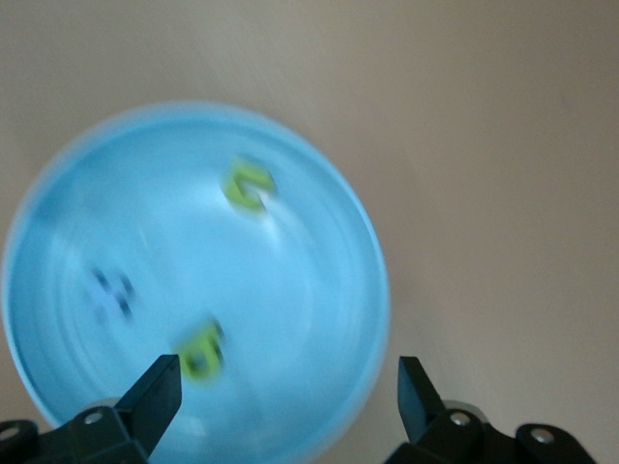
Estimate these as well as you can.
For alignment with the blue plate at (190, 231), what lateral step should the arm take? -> 59 mm to the left
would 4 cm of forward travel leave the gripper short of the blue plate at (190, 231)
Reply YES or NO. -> YES
